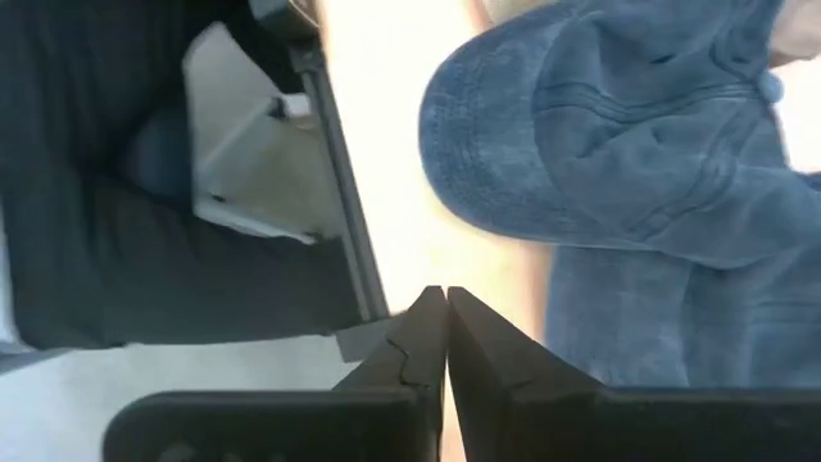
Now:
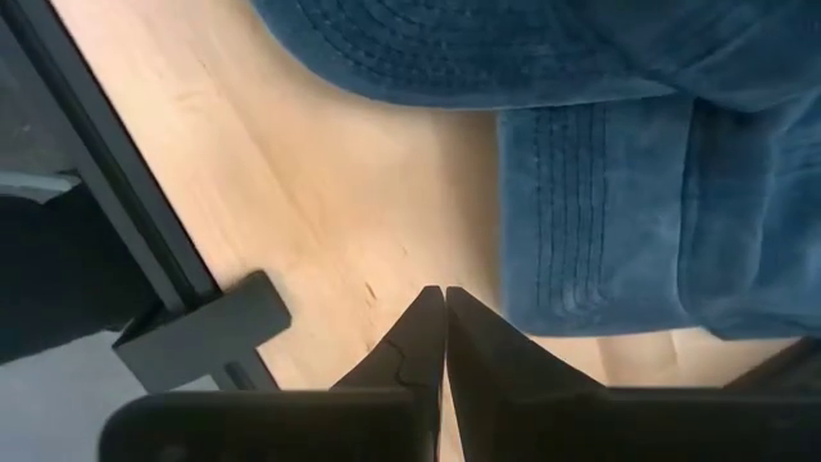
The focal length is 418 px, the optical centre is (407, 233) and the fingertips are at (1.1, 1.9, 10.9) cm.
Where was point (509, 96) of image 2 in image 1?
[555, 242]
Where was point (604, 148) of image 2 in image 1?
[619, 276]
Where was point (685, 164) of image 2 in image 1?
[684, 298]
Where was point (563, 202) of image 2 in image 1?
[590, 306]
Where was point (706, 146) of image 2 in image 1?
[695, 288]
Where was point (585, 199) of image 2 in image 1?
[605, 307]
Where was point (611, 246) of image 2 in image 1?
[626, 342]
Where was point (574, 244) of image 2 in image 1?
[595, 334]
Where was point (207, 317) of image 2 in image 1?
[376, 327]
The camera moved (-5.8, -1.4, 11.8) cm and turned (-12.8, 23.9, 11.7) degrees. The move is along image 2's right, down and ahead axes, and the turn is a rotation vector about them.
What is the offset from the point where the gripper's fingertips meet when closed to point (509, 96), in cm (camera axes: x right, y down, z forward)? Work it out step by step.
Match in image 1: (555, 242)
Lens distortion: small
Corrected for the turn = (555, 242) rotated by (12.8, -23.9, -11.7) degrees = (366, 137)
Parallax in x = 366 - 509 = -143 px
Pixels from centre = 366 - 407 = -41 px
Depth = (focal length · move right - pixels from centre · move ahead) / parallax = (418 · (-5.8) - (-41) · 11.8) / (-143) = (-2424.4 - (-483.8)) / (-143) = -1940.6 / (-143) = 13.6 cm
Right of the camera = (x - centre x) · depth / focal length = (509 - 407) · 13.6 / 418 = 3.3 cm
Down from the camera = (y - centre y) · depth / focal length = (96 - 233) · 13.6 / 418 = -4.5 cm
From the fingertips = (right, down, depth) - fingertips = (3.3, -4.5, 13.6) - (1.1, 1.9, 10.9) = (2.2, -6.4, 2.7) cm
If I closed now, would that point be between the fingertips? no
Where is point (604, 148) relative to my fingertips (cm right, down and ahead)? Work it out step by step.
Match in image 1: (619, 276)
Lens distortion: small
Corrected for the turn = (619, 276) rotated by (12.8, -23.9, -11.7) degrees = (425, 159)
Parallax in x = 425 - 604 = -179 px
Pixels from centre = 425 - 407 = 18 px
Depth = (focal length · move right - pixels from centre · move ahead) / parallax = (418 · (-5.8) - 18 · 11.8) / (-179) = (-2424.4 - 212.4) / (-179) = -2636.8 / (-179) = 14.7 cm
Right of the camera = (x - centre x) · depth / focal length = (604 - 407) · 14.7 / 418 = 6.9 cm
Down from the camera = (y - centre y) · depth / focal length = (148 - 233) · 14.7 / 418 = -3.0 cm
From the fingertips = (right, down, depth) - fingertips = (6.9, -3.0, 14.7) - (1.1, 1.9, 10.9) = (5.8, -4.9, 3.8) cm
If I closed now, would that point be between the fingertips? no
